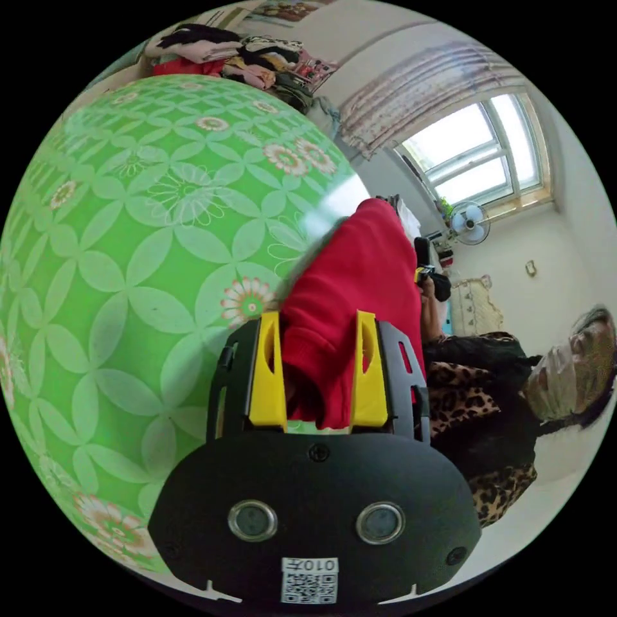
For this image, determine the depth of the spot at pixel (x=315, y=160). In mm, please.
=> ~381 mm
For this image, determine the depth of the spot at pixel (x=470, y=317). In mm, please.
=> ~2111 mm
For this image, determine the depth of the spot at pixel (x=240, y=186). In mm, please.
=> ~230 mm
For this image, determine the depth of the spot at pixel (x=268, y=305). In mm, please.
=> ~227 mm
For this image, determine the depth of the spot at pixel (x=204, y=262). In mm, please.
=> ~184 mm
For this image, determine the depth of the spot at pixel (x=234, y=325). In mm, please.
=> ~195 mm
